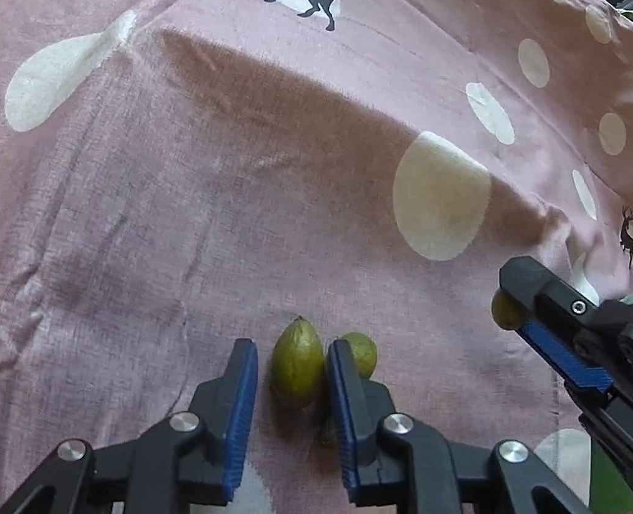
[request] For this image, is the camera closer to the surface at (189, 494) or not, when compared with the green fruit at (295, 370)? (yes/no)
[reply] Yes
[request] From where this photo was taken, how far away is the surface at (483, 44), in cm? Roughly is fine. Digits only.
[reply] 34
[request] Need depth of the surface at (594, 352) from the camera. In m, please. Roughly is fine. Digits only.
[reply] 0.09
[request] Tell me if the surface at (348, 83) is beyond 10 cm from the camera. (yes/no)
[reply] Yes
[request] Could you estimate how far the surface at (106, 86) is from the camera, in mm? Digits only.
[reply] 101
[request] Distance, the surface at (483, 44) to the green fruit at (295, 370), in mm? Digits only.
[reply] 401
